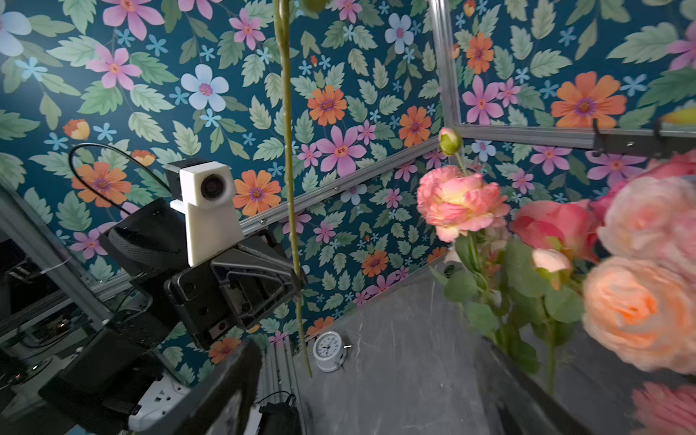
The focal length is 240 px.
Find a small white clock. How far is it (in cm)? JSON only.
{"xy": [330, 351], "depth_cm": 65.5}
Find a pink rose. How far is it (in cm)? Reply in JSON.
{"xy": [545, 219], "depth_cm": 25.5}
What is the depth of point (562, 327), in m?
0.248
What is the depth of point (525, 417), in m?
0.064
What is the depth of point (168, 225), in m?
0.260
